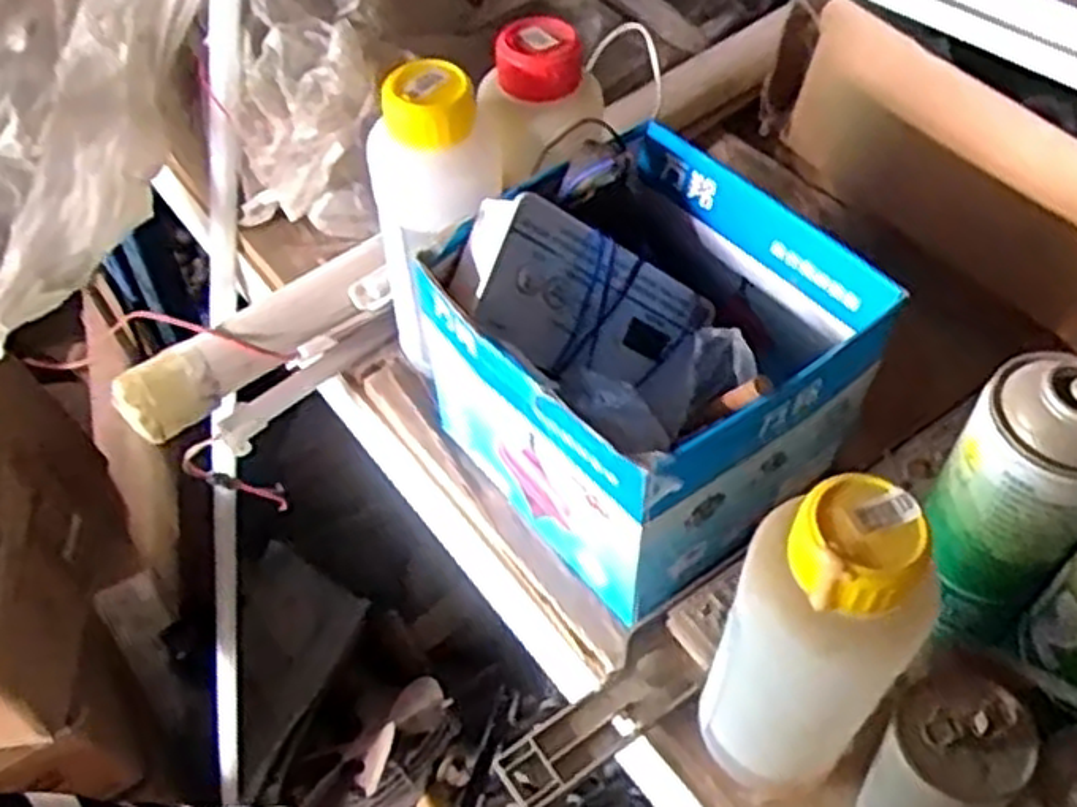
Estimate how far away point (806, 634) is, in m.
0.367
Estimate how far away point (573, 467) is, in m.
0.447
